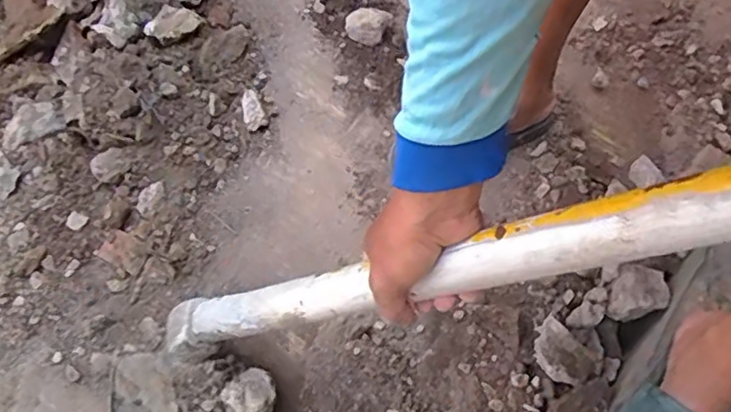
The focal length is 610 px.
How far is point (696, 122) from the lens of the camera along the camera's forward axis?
0.94m

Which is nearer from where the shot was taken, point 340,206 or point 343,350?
point 343,350

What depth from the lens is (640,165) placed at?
0.89m

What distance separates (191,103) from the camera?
874 mm

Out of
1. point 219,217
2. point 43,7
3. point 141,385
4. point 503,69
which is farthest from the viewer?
point 43,7

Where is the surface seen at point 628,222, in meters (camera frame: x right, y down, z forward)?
(0.153, 0.010, 0.356)

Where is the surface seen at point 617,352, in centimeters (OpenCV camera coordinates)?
(31.4, 18.2, 76.9)

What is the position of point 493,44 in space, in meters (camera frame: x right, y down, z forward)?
(0.074, -0.094, 0.349)

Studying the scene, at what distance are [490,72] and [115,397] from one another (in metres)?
0.48

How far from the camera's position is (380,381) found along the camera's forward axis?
719 mm

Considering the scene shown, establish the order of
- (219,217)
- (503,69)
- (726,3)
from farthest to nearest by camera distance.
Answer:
(726,3) > (219,217) > (503,69)

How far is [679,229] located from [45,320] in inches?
27.56

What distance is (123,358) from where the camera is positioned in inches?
24.50

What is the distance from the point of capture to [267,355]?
2.405 ft

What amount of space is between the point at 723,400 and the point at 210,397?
1.674 ft

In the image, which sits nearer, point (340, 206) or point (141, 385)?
point (141, 385)

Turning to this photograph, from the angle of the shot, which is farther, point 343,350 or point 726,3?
point 726,3

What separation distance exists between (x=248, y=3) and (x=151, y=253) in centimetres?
48.7

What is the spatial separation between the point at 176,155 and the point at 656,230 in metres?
0.66

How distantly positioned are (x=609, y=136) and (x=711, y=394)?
450 millimetres

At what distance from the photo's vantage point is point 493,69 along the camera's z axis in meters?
0.36

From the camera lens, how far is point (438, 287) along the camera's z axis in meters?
0.45

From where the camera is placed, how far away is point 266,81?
950 mm
